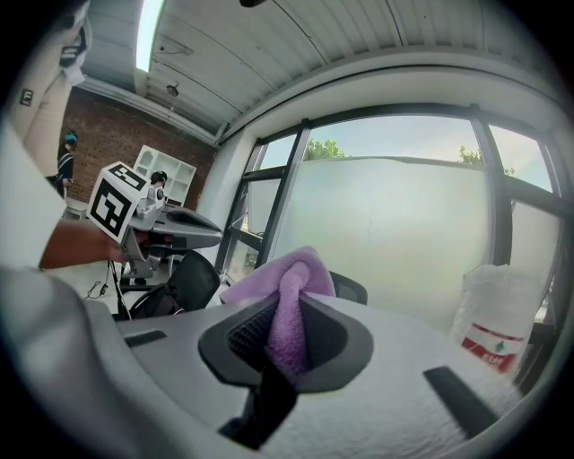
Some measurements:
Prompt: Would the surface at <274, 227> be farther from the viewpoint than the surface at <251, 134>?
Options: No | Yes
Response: No

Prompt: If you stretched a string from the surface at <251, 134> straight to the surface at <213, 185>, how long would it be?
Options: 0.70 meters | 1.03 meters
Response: 1.03 meters

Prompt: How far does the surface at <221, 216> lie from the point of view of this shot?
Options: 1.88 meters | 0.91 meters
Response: 1.88 meters

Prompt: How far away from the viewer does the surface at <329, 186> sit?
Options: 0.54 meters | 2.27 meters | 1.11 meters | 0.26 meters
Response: 1.11 meters

